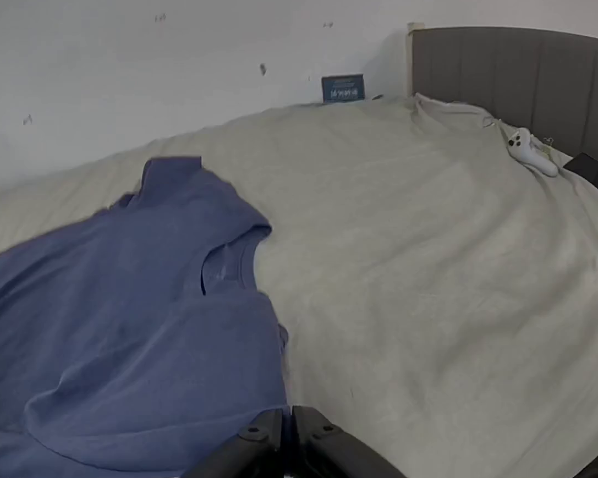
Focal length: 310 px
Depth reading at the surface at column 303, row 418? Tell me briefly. The depth is 88 millimetres.
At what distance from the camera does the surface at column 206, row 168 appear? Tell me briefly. The camera is 625 millimetres from the surface at column 206, row 168.
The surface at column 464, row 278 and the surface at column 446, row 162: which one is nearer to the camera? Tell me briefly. The surface at column 464, row 278, I think.
